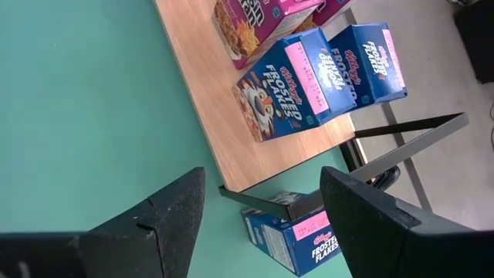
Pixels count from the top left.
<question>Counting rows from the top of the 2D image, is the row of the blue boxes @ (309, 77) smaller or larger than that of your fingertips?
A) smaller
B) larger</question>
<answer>A</answer>
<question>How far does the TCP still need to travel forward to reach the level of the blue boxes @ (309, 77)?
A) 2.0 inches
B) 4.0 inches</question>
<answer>B</answer>
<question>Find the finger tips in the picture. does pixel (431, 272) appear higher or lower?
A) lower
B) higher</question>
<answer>A</answer>
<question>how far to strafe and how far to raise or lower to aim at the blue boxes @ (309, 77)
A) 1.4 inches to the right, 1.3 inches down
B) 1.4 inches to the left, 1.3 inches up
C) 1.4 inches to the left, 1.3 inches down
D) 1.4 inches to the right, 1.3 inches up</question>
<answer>D</answer>
